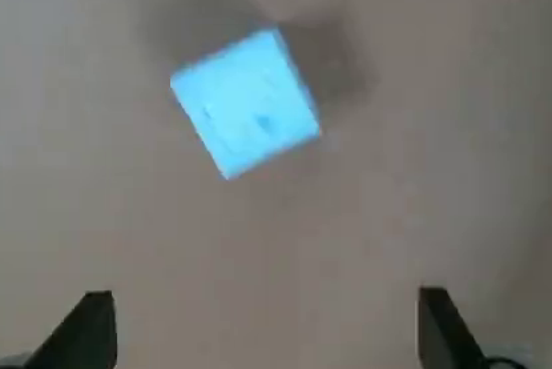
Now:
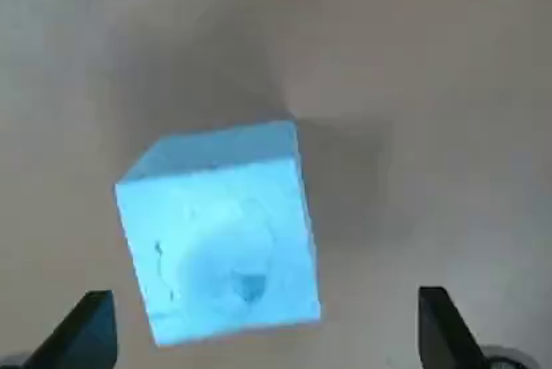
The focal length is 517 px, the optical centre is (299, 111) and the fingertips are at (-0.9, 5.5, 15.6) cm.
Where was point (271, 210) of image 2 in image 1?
[268, 70]
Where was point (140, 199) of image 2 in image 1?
[188, 85]
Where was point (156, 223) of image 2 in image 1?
[202, 97]
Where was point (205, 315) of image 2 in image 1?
[248, 148]
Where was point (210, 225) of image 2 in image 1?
[235, 90]
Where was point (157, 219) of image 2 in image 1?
[202, 94]
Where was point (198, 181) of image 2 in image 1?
[222, 64]
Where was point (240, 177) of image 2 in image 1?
[244, 54]
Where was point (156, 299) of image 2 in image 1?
[215, 148]
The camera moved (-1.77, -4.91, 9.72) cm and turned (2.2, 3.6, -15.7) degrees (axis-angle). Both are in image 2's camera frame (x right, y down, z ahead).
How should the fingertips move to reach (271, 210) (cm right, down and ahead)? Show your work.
In image 1: (268, 70)
Lens distortion: small
With the camera's turn undone = (268, 70) rotated by (-2.2, -3.6, 15.7) degrees = (245, 78)
Disparity in y = 78 - 210 = -132 px
Pixels from centre = 78 - 111 = -33 px
Depth = (focal length · move down - pixels from centre · move ahead) / disparity = (517 · (-4.91) - (-33) · 9.72) / (-132) = (-2538.47 - (-320.76)) / (-132) = -2217.71 / (-132) = 16.8 cm
Right of the camera = (x - centre x) · depth / focal length = (271 - 299) · 16.8 / 517 = -0.9 cm
Down from the camera = (y - centre y) · depth / focal length = (210 - 111) · 16.8 / 517 = 3.2 cm
Offset = (right, down, depth) - fingertips = (-0.9, 3.2, 16.8) - (-0.9, 5.5, 15.6) = (0.0, -2.3, 1.2) cm
Between the fingers? no
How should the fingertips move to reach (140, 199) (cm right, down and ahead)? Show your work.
In image 1: (188, 85)
Lens distortion: small
With the camera's turn undone = (188, 85) rotated by (-2.2, -3.6, 15.7) degrees = (163, 71)
Disparity in y = 71 - 199 = -128 px
Pixels from centre = 71 - 111 = -40 px
Depth = (focal length · move down - pixels from centre · move ahead) / disparity = (517 · (-4.91) - (-40) · 9.72) / (-128) = (-2538.47 - (-388.8)) / (-128) = -2149.67 / (-128) = 16.8 cm
Right of the camera = (x - centre x) · depth / focal length = (140 - 299) · 16.8 / 517 = -5.2 cm
Down from the camera = (y - centre y) · depth / focal length = (199 - 111) · 16.8 / 517 = 2.9 cm
Offset = (right, down, depth) - fingertips = (-5.2, 2.9, 16.8) - (-0.9, 5.5, 15.6) = (-4.3, -2.6, 1.2) cm
Between the fingers? no
